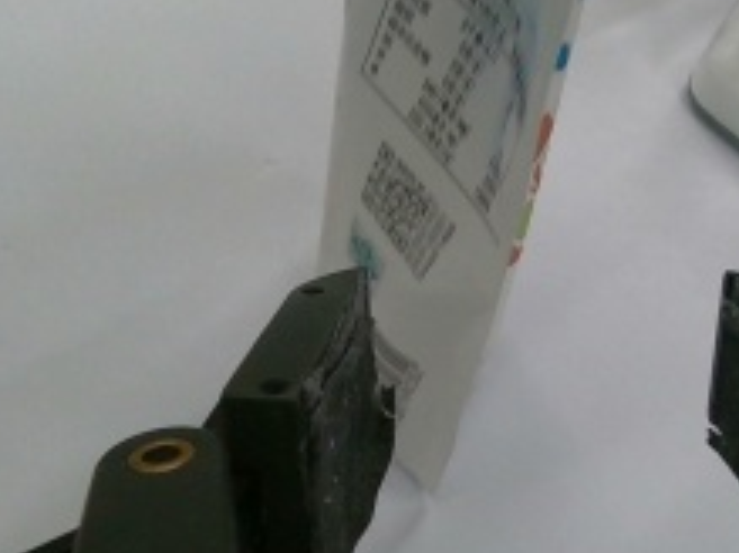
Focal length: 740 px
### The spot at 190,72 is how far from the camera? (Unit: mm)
245 millimetres

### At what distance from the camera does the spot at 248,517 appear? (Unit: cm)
7.6 centimetres

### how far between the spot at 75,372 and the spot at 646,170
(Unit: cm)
18.9 centimetres

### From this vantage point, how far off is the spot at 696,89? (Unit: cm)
26.6 centimetres

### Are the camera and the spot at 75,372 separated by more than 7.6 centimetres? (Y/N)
Y

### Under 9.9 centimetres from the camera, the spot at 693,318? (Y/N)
N

